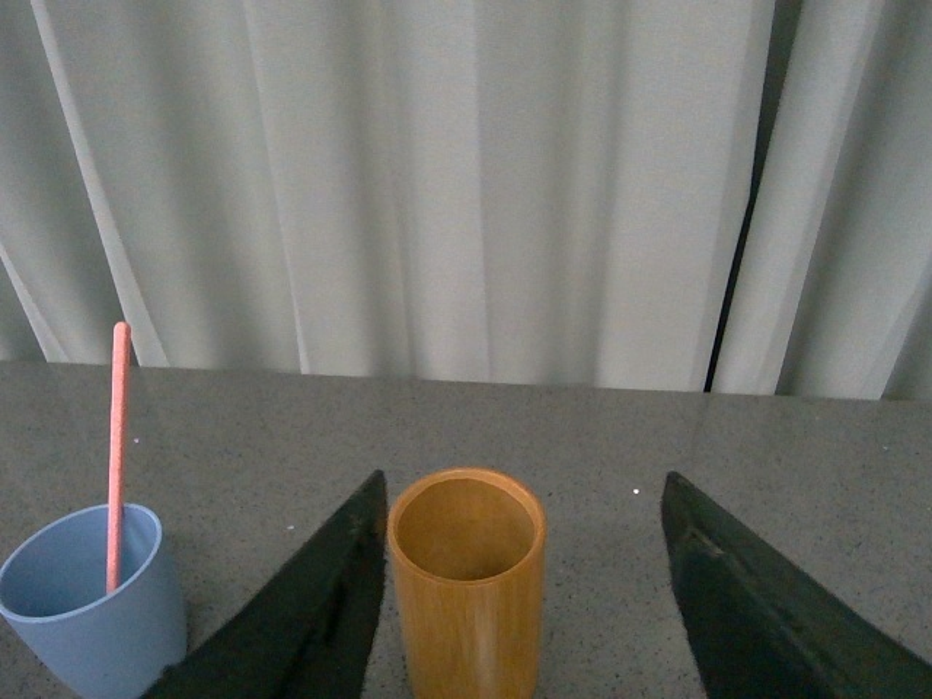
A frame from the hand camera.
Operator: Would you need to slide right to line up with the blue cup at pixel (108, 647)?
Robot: no
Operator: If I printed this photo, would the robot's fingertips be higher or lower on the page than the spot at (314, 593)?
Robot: higher
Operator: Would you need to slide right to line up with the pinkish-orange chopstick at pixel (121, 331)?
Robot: no
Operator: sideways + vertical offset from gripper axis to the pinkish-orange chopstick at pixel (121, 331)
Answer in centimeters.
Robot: left: 20.7 cm; down: 8.3 cm
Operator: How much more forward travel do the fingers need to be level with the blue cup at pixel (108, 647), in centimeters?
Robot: 10.7 cm
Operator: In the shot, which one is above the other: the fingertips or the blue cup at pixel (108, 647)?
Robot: the fingertips
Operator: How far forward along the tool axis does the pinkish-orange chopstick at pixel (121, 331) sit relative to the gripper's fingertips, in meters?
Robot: 0.217 m
